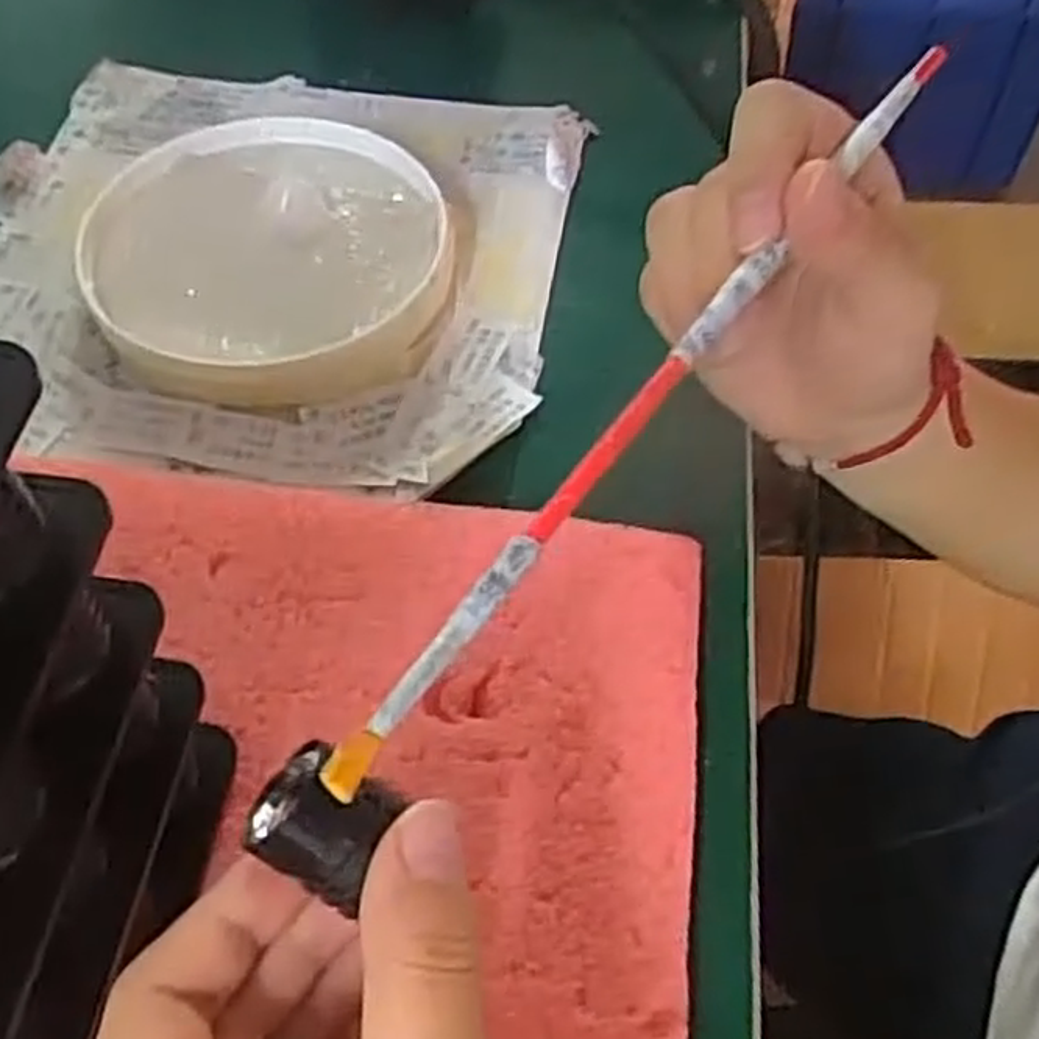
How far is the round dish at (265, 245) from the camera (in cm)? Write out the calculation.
Edge pixels: (73, 263), (457, 263)
Actual size parallel to the image plane ~ 13.0 cm
Size in the image = 457 - 73 = 384 px
Focal length ~ 1100 px
Depth = focal length * actual size / size in the image = 1100 * 13.0 / 384 = 37.2 cm
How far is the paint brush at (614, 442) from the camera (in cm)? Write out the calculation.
Edge pixels: (928, 52), (329, 793)
Actual size parallel to the image plane ~ 21.3 cm
Size in the image = sqrt((928 - 329)**2 + (793 - 52)**2) = 953 px
Depth = focal length * actual size / size in the image = 1100 * 21.3 / 953 = 24.6 cm
